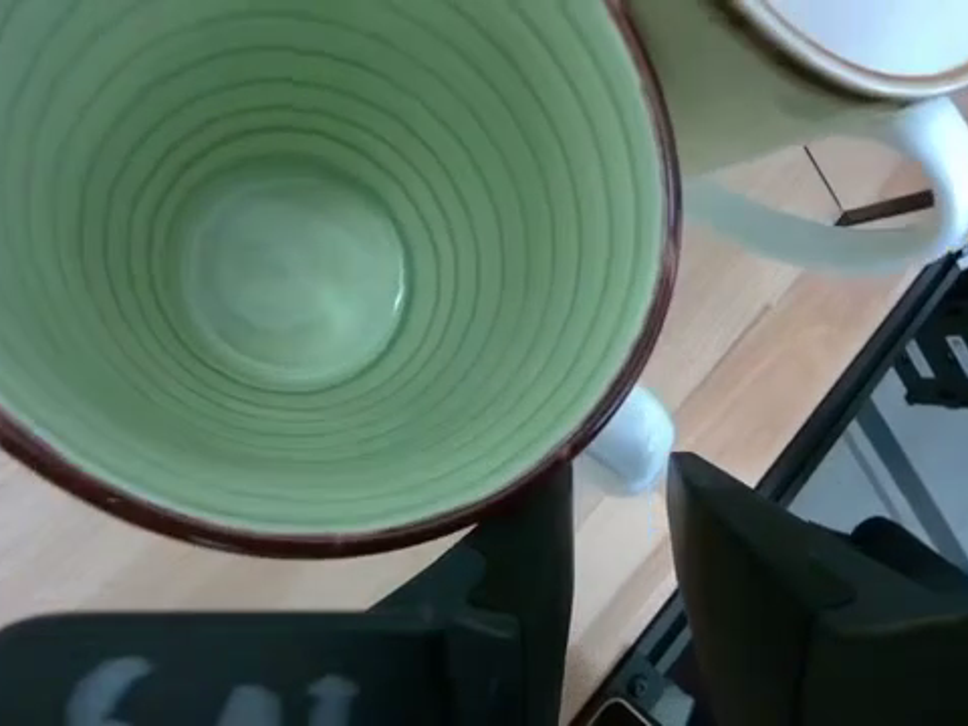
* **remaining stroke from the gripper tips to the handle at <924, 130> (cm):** 3.1
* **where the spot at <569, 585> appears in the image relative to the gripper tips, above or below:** below
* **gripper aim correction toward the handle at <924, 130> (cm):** right by 5.8; up by 5.6
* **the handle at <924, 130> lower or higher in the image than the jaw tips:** higher
